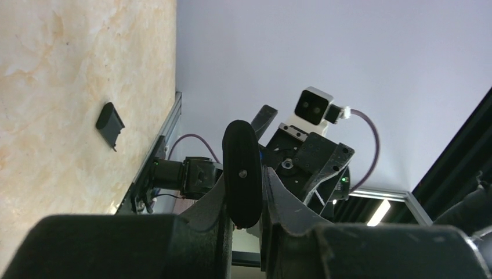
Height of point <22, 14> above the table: 0.0cm
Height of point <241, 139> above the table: 15.5cm
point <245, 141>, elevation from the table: 15.6cm
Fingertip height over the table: 16.7cm
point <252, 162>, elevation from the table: 16.0cm
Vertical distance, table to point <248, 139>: 15.8cm
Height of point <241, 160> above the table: 15.6cm
